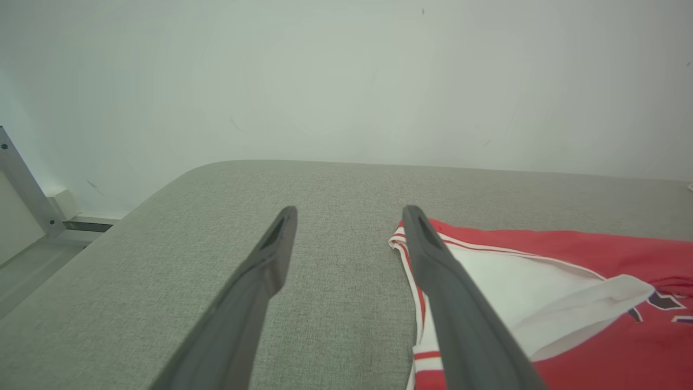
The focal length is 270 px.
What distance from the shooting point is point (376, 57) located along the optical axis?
536 mm

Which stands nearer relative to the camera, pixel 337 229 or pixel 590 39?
pixel 337 229

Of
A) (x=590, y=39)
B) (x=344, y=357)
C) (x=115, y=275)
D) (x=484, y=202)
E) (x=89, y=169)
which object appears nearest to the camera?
(x=344, y=357)

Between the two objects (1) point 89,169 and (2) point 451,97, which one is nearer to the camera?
(2) point 451,97

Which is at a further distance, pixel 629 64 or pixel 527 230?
pixel 629 64

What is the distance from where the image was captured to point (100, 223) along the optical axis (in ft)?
2.458

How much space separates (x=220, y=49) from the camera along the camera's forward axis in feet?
1.778

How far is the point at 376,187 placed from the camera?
0.379 m

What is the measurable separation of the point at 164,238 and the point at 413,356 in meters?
0.281

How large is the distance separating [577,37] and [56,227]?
1325 mm

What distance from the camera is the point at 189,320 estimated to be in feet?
0.670

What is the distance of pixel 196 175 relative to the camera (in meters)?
0.430

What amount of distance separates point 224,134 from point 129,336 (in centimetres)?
53.5

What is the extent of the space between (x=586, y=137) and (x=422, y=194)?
0.520 metres

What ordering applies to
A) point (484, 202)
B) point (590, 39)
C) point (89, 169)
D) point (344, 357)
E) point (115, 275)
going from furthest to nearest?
point (89, 169), point (590, 39), point (484, 202), point (115, 275), point (344, 357)

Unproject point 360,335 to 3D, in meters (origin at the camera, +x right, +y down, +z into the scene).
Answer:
(0.010, 0.097, 0.195)

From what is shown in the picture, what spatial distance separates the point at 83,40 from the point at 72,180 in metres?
0.406

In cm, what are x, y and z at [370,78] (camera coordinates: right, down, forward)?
(4.9, -27.2, 55.7)

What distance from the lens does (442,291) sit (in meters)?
0.077

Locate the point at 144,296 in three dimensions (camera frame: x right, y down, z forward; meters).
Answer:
(-0.178, 0.079, 0.223)

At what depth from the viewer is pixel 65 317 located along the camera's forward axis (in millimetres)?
204

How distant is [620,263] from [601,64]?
52.2 centimetres

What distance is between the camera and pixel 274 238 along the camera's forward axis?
0.296ft
